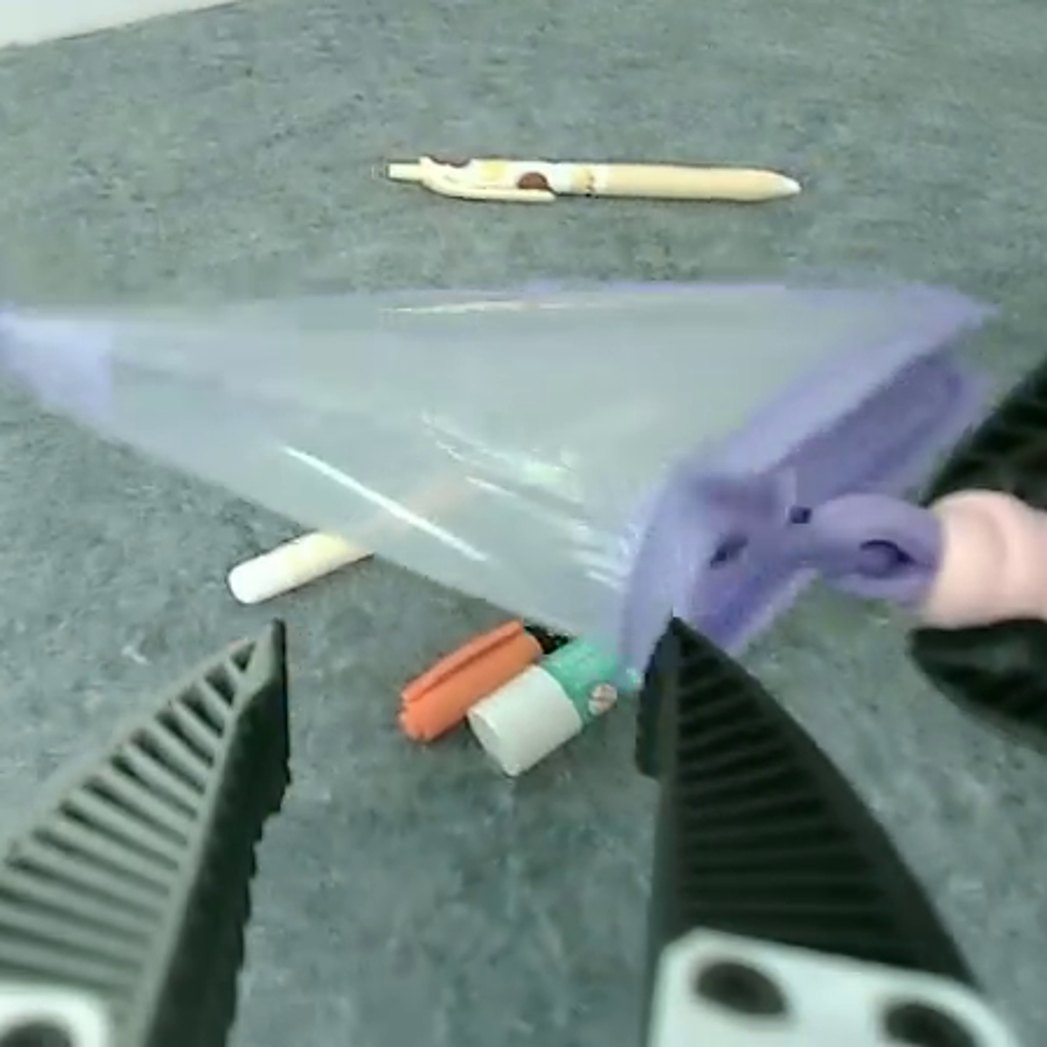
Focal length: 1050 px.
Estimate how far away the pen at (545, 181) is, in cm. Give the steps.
True size ≈ 14.5 cm
Edges: (388, 177), (797, 190)
Apparent size = √((797 - 388)² + (190 - 177)²) = 409 px
Depth = focal length × true size / apparent size = 1050 × 14.5 / 409 = 37.2 cm
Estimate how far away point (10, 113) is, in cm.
41.7
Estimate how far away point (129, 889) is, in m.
0.085
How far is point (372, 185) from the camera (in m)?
0.389
